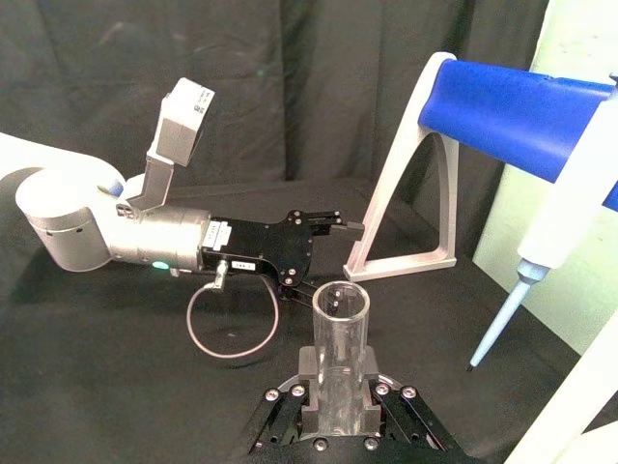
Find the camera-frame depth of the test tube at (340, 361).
0.132 m, roughly.
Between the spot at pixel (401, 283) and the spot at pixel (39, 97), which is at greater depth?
It's the spot at pixel (39, 97).
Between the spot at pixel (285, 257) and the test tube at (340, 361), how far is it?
roughly 0.210 m
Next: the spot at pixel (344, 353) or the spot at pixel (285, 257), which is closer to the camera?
The spot at pixel (344, 353) is the nearer one.
